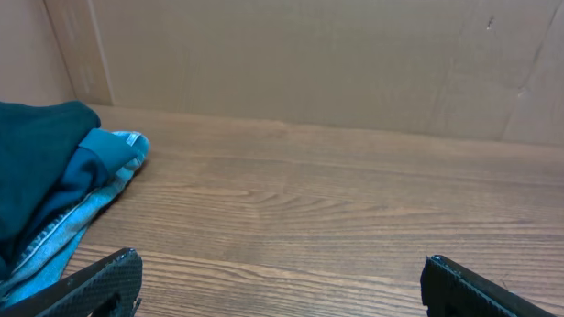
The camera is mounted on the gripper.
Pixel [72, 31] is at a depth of 581 millimetres.
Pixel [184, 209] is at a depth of 369 millimetres.
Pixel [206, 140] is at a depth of 529 millimetres.
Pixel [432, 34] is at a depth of 519 millimetres.
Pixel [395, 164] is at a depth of 491 millimetres.
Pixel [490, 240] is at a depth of 346 millimetres.
